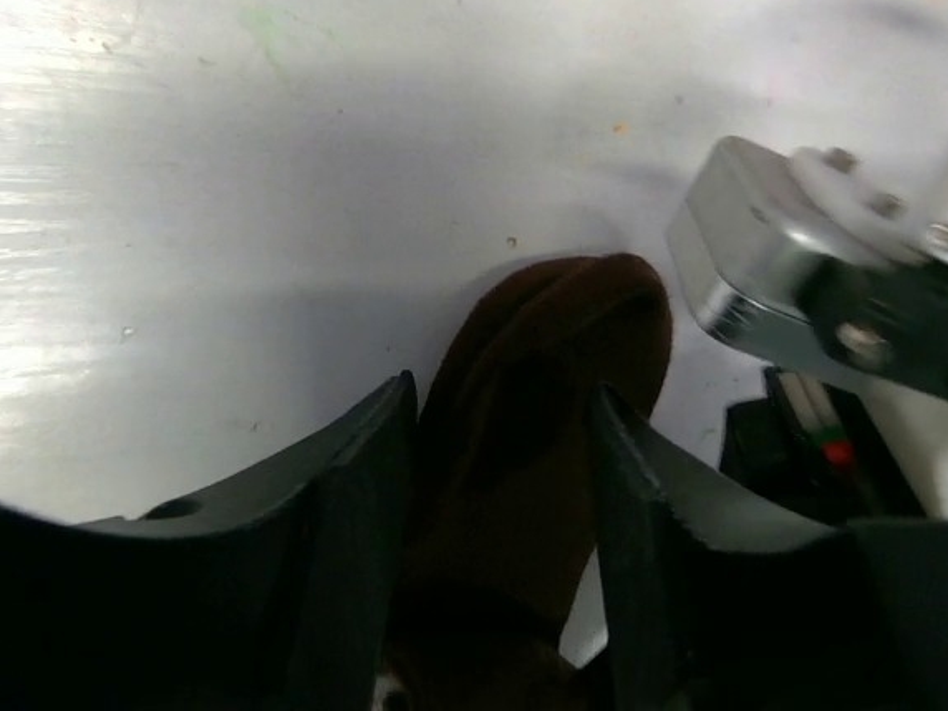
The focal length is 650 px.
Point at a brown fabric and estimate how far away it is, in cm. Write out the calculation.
Position in the image: (501, 532)
Edges: (452, 676), (587, 258)
Size in the image = √((587 - 452)² + (676 - 258)²) = 439 px
Physical size ≈ 11.3 cm
Depth = focal length · physical size / size in the image = 650 · 11.3 / 439 = 16.7 cm
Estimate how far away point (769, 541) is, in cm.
4.0
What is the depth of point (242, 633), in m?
0.063
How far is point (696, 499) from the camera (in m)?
0.081
